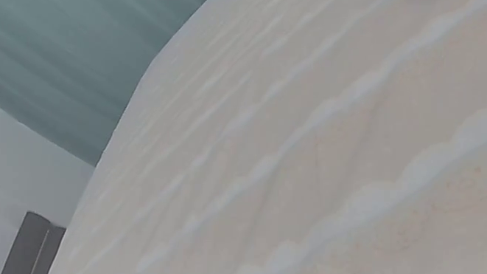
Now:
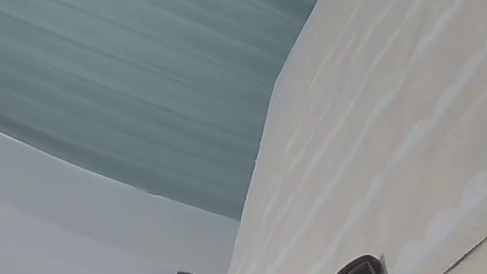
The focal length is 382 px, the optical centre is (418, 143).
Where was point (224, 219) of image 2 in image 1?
[87, 166]
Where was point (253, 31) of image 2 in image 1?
out of view
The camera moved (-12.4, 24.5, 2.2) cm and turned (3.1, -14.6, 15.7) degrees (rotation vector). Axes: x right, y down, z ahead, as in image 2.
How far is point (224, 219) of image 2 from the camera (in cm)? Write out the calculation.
Same point in image 1: (87, 166)
Lens distortion: too large to triangulate
Depth: about 230.6 cm
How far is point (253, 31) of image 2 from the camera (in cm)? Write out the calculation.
Same point in image 1: out of view, so can't triangulate
Depth: about 160.1 cm
